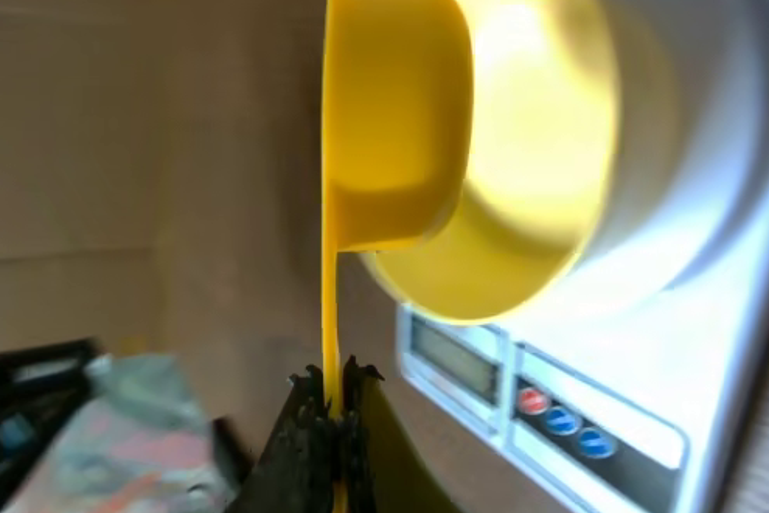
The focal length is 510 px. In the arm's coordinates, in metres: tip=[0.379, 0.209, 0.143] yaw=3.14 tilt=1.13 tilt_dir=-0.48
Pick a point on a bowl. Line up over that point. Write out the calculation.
Bowl: pixel (536, 157)
Going straight down, the gripper lands at: (683, 347)
Error right in the picture ≈ -0.037 m
Error up in the picture ≈ 0.062 m
Picture right, in the arm's axes = (cos(yaw), sin(yaw)) = (cos(3.14), sin(3.14)) = (-1.000, 0.002)
Picture up, in the arm's axes = (-sin(yaw), cos(yaw)) = (-0.002, -1.000)
Move = error right · picture right + error up · picture up = -0.037 · (-1.000, 0.002) + 0.062 · (-0.002, -1.000) = (0.037, -0.062) m
Target = tip + move = (0.379, 0.209) + (0.037, -0.062) = (0.416, 0.147) m
Distance to move = √(0.037² + (-0.062)²) = 0.072 m
Lined up before moving (within 0.02 m)? 0.072 ≥ 0.02, so no
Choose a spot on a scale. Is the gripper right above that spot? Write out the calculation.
Scale: pixel (729, 313)
Going straight down, the gripper lands at: (683, 347)
Error right in the picture ≈ 0.012 m
Error up in the picture ≈ 0.013 m
Picture right, in the arm's axes = (cos(yaw), sin(yaw)) = (cos(3.14), sin(3.14)) = (-1.000, 0.002)
Picture up, in the arm's axes = (-sin(yaw), cos(yaw)) = (-0.002, -1.000)
Move = error right · picture right + error up · picture up = 0.012 · (-1.000, 0.002) + 0.013 · (-0.002, -1.000) = (-0.012, -0.013) m
Target = tip + move = (0.379, 0.209) + (-0.012, -0.013) = (0.367, 0.196) m
Distance to move = √((-0.012)² + (-0.013)²) = 0.018 m
Lined up (within 0.02 m)? 0.018 < 0.02, so yes
